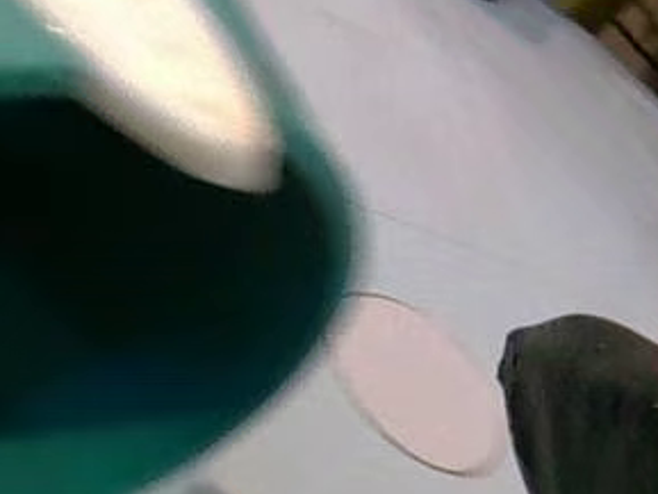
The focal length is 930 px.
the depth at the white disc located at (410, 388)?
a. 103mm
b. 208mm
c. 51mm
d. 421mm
b

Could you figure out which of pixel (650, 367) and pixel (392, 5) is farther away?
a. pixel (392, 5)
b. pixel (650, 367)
a

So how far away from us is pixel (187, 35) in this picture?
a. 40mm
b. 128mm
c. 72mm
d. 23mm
c

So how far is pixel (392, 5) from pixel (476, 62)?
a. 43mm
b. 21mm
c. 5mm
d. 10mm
a

